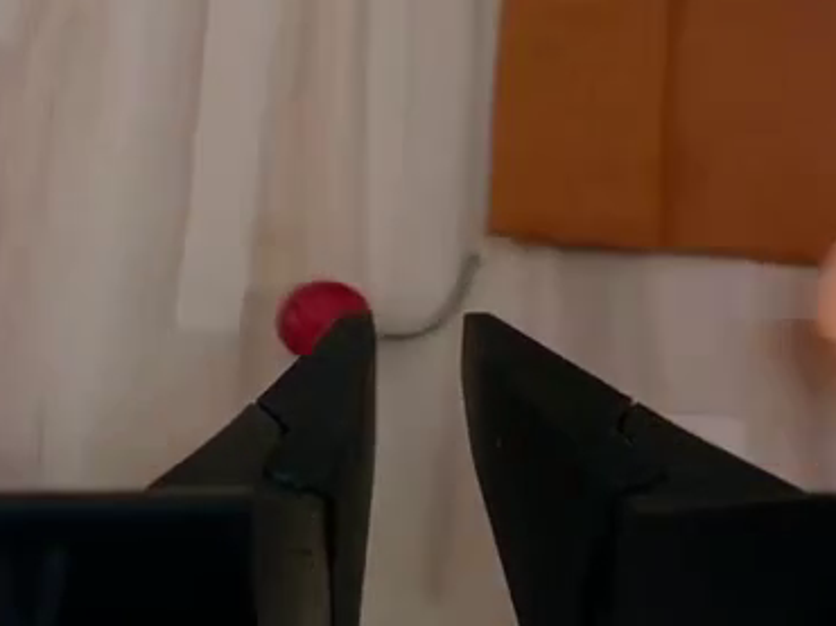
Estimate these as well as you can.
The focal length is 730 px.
Operator: fingertips to the small red cherry under 20 cm?
Robot: Yes
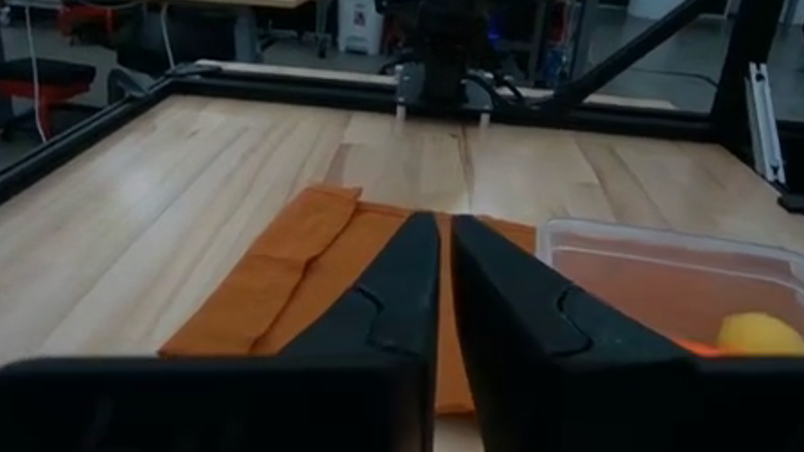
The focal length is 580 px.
Operator: fingertips to the yellow lemon under 40 cm?
Robot: Yes
